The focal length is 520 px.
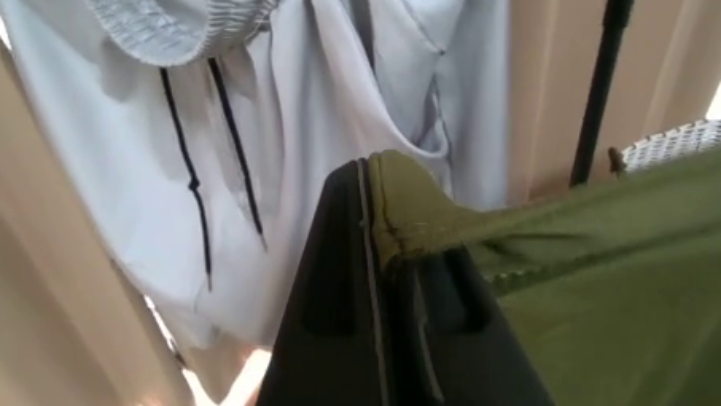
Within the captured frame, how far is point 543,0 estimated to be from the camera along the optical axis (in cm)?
79.3

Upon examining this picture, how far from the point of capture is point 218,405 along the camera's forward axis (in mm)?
992

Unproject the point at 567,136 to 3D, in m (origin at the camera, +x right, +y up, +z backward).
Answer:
(0.388, 0.127, -0.992)

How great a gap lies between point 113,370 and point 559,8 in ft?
3.018

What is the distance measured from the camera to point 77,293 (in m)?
0.709

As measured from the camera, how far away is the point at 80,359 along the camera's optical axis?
79.1 centimetres

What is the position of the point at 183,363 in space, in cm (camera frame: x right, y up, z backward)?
(-30.5, -27.7, -87.9)

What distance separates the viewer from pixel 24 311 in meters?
0.698

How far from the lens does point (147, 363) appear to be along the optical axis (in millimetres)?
830

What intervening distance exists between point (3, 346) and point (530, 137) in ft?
2.933

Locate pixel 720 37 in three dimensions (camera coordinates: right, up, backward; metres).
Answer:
(0.713, 0.329, -1.054)

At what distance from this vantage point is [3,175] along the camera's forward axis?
0.577m

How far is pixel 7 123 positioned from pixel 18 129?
13 mm

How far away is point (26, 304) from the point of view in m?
0.694

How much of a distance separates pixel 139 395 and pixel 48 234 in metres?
0.379

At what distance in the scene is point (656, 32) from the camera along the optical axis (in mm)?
957
